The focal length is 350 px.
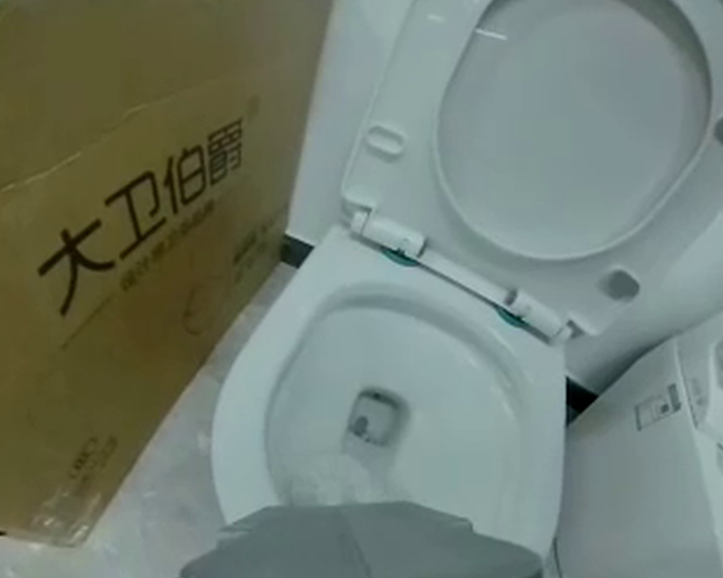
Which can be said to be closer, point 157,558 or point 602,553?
point 157,558

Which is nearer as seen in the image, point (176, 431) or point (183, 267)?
point (183, 267)

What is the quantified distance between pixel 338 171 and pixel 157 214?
0.440 meters

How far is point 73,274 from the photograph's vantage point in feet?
0.924

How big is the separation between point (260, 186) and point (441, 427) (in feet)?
1.640

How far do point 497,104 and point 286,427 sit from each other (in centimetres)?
38.9

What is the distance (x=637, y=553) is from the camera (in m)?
0.428

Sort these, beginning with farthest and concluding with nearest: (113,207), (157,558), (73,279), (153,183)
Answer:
(157,558)
(153,183)
(113,207)
(73,279)

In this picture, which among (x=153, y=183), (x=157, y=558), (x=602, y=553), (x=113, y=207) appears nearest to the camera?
(x=113, y=207)

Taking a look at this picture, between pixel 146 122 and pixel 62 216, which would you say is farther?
pixel 146 122

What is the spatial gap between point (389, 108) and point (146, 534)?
687 mm

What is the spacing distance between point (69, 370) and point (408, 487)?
43.7cm

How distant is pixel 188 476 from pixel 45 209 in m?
0.489

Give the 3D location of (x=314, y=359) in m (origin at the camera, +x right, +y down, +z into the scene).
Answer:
(-0.056, 0.083, 0.418)

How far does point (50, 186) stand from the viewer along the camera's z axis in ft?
0.752

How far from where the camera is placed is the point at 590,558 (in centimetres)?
51.5

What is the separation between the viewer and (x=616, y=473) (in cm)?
55.5

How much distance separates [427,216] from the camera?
410mm

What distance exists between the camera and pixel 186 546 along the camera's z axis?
1.425 ft

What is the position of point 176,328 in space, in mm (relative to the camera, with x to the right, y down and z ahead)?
(-289, 52, 516)

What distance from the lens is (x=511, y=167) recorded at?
1.170 ft

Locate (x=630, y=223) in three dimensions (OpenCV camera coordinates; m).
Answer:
(0.276, -0.081, 0.330)

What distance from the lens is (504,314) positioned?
440 millimetres
